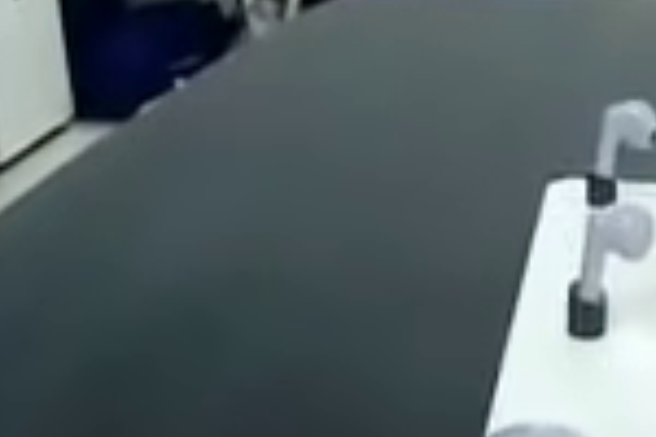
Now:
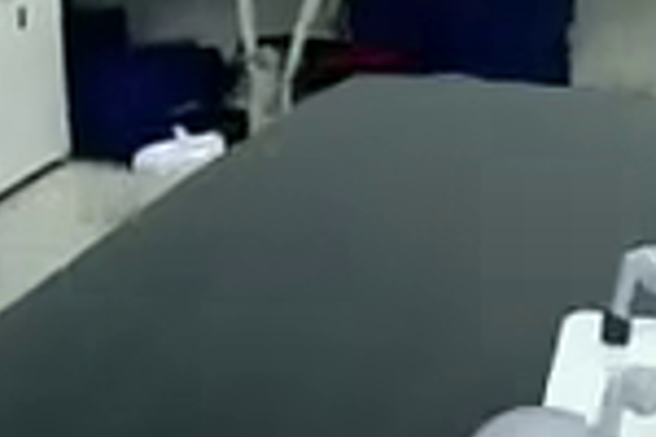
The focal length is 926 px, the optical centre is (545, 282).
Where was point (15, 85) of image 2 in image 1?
[13, 53]
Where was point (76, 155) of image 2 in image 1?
[79, 118]
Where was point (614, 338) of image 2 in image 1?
[600, 199]
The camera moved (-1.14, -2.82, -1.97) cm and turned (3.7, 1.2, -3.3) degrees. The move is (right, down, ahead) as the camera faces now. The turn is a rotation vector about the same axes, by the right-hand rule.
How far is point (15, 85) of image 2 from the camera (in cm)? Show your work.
Match in image 1: (13, 53)
Lens distortion: too large to triangulate
Estimated depth ≈ 237.5 cm
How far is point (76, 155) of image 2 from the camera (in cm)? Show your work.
Match in image 1: (79, 118)
Lens distortion: too large to triangulate
Estimated depth ≈ 276.4 cm
